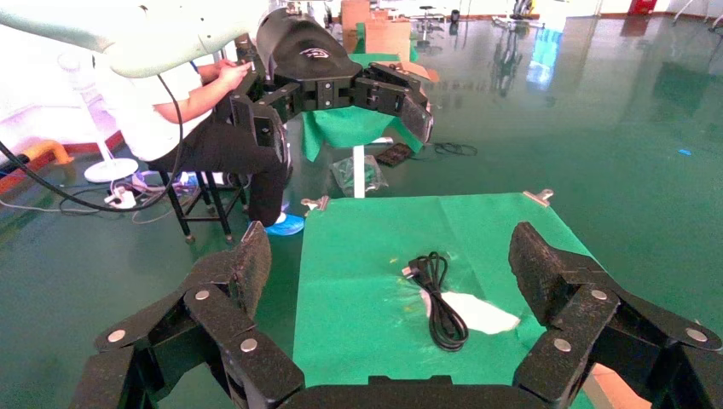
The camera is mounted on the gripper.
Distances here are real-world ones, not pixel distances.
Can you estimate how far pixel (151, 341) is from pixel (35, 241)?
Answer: About 99.0 cm
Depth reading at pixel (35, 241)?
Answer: About 81.2 cm
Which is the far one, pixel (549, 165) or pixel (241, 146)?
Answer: Pixel (549, 165)
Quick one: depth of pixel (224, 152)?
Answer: About 74.1 cm
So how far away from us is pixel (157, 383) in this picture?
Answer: About 9.1 cm
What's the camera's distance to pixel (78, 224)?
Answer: About 86.1 cm
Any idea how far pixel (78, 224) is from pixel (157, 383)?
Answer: About 98.8 cm
